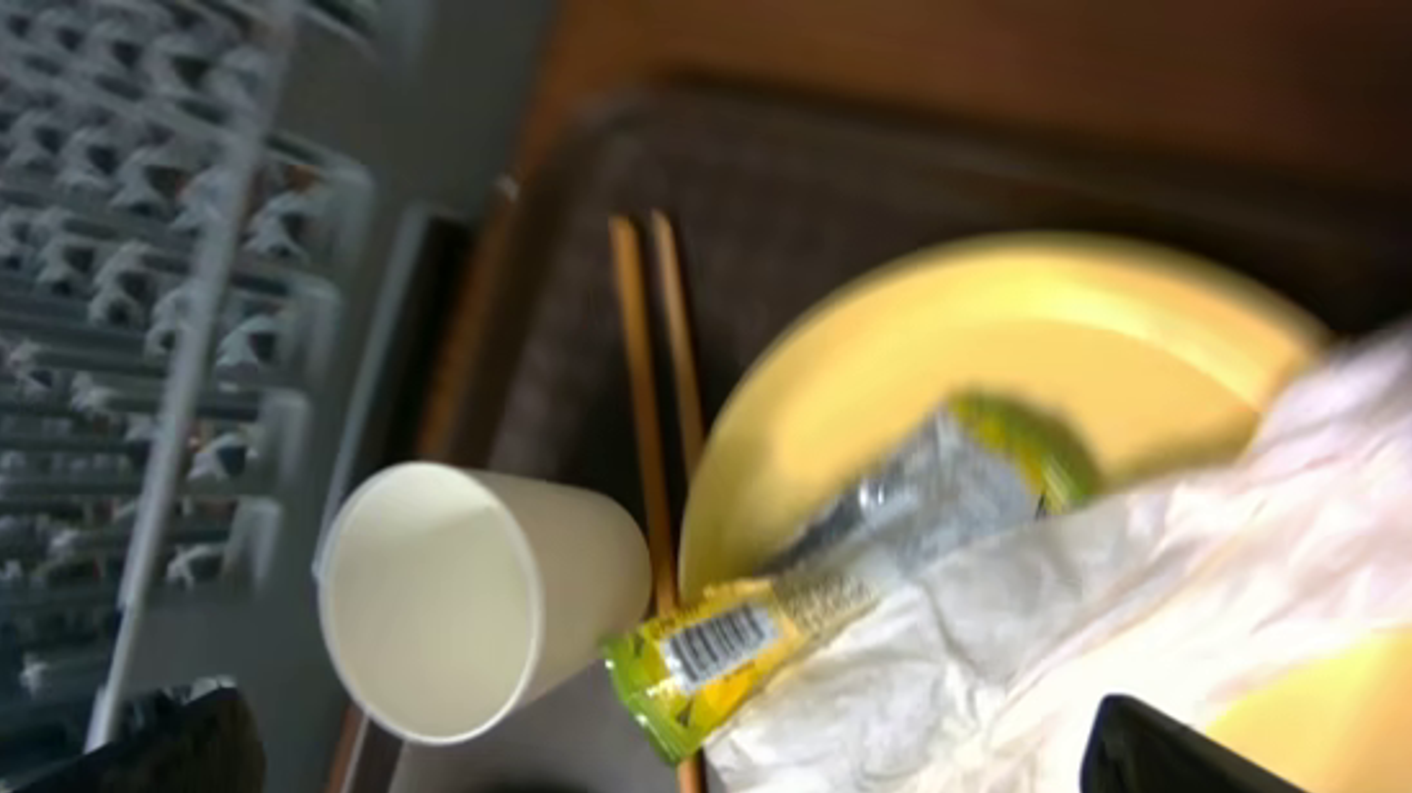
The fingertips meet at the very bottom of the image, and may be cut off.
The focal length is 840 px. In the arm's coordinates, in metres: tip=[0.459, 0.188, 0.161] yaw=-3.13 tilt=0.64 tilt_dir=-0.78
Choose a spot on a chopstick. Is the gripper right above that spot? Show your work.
Chopstick: pixel (627, 243)
Going straight down, the gripper lands at: (907, 601)
Error right in the image ≈ -0.101 m
Error up in the image ≈ 0.111 m
Image right, in the arm's axes = (cos(yaw), sin(yaw)) = (cos(-3.13), sin(-3.13)) = (-1.000, -0.012)
Image up, in the arm's axes = (-sin(yaw), cos(yaw)) = (0.012, -1.000)
Move = error right × image right + error up × image up = -0.101 × (-1.000, -0.012) + 0.111 × (0.012, -1.000) = (0.102, -0.110) m
Goal = tip + move = (0.459, 0.188) + (0.102, -0.110) = (0.561, 0.078) m
Distance to move = √(0.102² + (-0.110)²) = 0.150 m
Lined up (within 0.02 m)? 0.150 ≥ 0.02, so no
